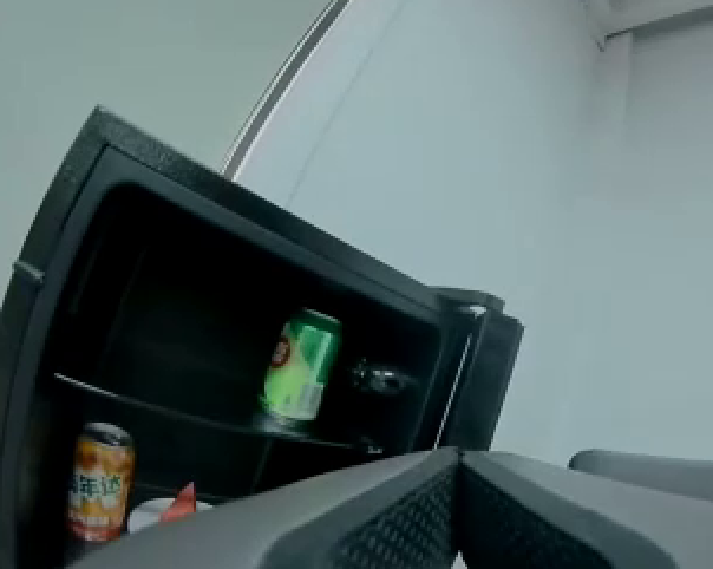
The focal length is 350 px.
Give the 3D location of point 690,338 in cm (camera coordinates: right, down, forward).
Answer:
(89.6, 16.0, 69.3)

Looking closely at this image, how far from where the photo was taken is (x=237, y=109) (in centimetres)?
77.8

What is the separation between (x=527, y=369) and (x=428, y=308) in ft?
2.868

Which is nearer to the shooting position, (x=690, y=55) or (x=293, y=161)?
(x=293, y=161)

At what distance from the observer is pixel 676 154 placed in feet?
2.805

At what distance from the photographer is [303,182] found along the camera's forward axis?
26.78 inches

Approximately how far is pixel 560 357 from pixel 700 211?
0.664 meters

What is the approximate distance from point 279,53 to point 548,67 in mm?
903

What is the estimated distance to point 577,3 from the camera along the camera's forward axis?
3.669 feet

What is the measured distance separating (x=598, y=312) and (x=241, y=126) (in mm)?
1113

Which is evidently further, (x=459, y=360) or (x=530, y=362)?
(x=530, y=362)

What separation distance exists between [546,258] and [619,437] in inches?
23.49

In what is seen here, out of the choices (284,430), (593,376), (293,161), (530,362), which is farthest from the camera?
(530,362)

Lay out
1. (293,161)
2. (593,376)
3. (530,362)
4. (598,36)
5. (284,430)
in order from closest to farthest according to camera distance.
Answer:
(284,430) < (293,161) < (593,376) < (530,362) < (598,36)

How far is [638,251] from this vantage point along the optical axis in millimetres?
882

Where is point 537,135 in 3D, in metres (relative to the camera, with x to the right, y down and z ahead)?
(0.556, -0.488, 0.987)

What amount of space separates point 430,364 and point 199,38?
85.2cm

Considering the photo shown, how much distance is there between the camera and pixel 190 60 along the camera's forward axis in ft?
2.361

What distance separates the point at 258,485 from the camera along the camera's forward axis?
0.558m

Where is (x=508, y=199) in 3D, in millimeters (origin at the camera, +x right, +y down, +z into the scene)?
(424, -247, 932)

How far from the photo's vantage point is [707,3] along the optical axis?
0.794m

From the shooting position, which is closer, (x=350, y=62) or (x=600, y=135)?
(x=350, y=62)

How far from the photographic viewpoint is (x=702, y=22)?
86.0cm
